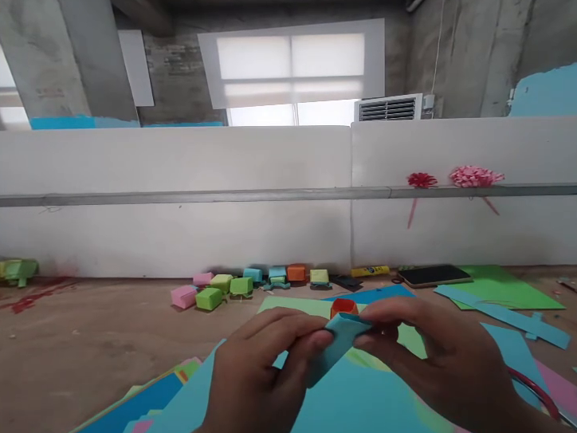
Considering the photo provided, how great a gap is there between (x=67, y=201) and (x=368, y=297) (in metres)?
0.782

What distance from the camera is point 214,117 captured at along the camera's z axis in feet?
11.207

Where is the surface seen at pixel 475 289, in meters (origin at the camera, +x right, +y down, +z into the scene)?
(0.425, 0.216, 0.578)

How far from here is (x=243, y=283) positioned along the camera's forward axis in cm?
59.8

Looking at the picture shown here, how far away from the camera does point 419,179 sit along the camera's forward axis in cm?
58.8

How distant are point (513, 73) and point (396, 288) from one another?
6.936 feet

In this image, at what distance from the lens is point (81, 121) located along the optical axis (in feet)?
5.876

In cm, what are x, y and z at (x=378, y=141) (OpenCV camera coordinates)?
(22.3, -24.7, 59.4)

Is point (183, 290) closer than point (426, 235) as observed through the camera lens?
Yes

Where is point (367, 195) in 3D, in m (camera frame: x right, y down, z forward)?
(0.185, -0.067, 0.580)

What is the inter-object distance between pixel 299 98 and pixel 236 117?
97.7 centimetres

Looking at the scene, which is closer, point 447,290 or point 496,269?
point 447,290

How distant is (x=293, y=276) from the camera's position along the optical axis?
0.628 metres

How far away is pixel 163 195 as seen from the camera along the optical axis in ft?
2.098

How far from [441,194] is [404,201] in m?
0.086

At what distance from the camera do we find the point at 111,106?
1.891 m

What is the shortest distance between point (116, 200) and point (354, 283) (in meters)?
0.639

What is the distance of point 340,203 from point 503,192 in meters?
0.384

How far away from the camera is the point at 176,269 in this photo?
0.699 meters

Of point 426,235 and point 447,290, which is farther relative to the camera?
point 426,235

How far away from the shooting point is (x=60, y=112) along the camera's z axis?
1874 mm
